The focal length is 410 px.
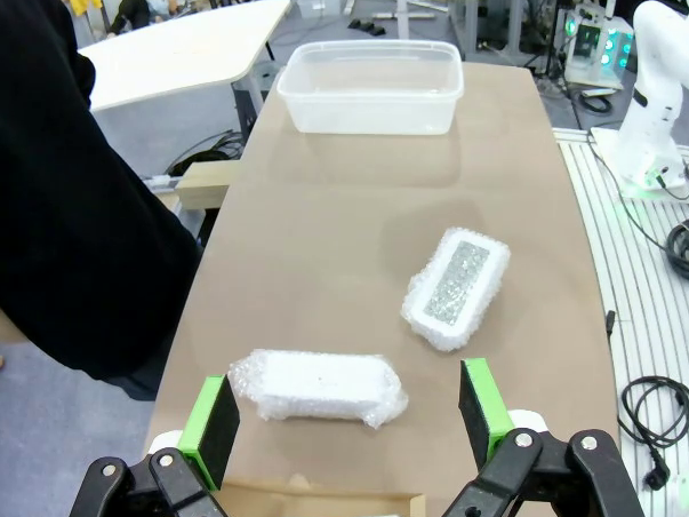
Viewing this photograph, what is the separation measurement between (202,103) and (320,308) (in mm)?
2413

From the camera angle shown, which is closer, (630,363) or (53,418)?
(630,363)

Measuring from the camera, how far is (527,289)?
53.4 cm

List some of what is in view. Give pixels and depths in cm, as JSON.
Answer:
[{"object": "box", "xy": [318, 386], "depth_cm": 41.3}]

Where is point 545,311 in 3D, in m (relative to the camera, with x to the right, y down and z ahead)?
(0.271, 0.071, 0.513)

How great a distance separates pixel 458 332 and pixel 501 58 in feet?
7.74

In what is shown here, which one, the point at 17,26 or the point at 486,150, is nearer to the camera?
the point at 17,26

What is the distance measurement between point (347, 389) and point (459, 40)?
2652 mm

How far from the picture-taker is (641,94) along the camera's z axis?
0.65 m

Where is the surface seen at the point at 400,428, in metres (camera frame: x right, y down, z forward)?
(0.065, 0.196, 0.452)

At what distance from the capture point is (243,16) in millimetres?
1221

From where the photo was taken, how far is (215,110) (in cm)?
244.1

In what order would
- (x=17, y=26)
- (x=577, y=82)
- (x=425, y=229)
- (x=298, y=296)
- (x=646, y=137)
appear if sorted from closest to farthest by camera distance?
(x=17, y=26), (x=298, y=296), (x=425, y=229), (x=646, y=137), (x=577, y=82)

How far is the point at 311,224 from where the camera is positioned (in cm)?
63.8

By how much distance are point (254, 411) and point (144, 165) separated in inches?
85.85

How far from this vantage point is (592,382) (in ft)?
1.47

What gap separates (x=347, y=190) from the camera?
0.67 m

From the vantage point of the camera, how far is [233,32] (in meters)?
1.15
